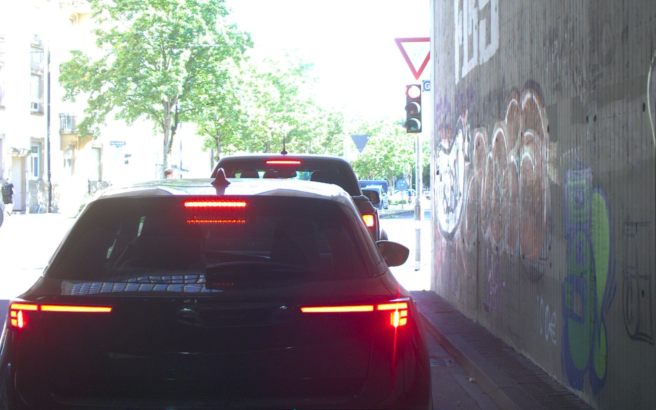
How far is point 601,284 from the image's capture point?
7.35 meters

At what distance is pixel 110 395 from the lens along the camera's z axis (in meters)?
4.42

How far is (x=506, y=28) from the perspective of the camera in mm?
10810

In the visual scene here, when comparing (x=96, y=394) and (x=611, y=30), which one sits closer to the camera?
(x=96, y=394)

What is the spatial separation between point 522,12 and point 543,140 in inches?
56.0

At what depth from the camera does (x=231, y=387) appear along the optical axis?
4245mm

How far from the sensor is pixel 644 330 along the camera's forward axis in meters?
6.53

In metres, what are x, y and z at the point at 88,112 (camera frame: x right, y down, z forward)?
(-12.97, -4.78, 64.04)

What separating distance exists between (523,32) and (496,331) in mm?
3054

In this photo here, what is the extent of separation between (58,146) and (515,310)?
5267 centimetres

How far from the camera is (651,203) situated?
247 inches

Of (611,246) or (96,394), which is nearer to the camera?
(96,394)

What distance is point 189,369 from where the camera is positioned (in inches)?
170

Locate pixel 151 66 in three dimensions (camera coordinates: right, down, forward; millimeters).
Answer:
(-8972, -6887, 60182)

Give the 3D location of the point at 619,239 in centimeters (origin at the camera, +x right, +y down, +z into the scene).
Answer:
(177, 23, 703)

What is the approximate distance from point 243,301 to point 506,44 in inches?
277

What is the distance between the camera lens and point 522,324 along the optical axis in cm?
1004

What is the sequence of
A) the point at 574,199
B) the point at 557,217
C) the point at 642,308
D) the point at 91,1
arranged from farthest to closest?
the point at 91,1 → the point at 557,217 → the point at 574,199 → the point at 642,308

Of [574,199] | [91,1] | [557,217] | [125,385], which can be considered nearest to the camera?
[125,385]

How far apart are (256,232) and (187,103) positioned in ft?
182

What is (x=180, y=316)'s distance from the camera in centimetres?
432

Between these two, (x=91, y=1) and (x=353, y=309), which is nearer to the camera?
(x=353, y=309)

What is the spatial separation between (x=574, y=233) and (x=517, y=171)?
2.21m
